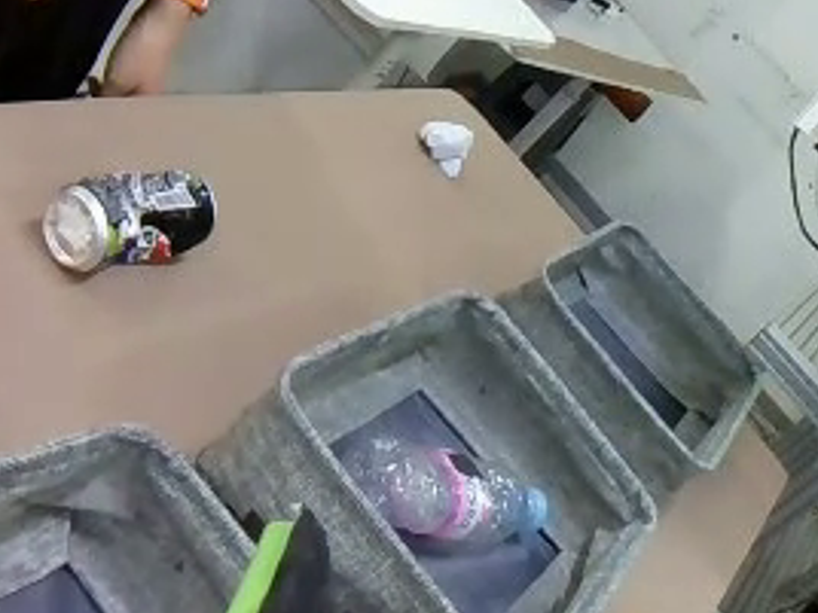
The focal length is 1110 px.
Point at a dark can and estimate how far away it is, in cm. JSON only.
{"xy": [138, 215], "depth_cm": 65.3}
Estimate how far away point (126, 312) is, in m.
0.641
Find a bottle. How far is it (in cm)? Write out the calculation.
Pixel: (444, 498)
Edges: (436, 542), (458, 453)
Span in pixels = √((458 - 436)² + (542 - 453)²) = 92 px
Actual span ≈ 5.9 cm
Depth = focal length × actual span / span in pixels = 1110 × 5.9 / 92 = 71.2 cm
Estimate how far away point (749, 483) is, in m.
1.120
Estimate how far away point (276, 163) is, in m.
0.891
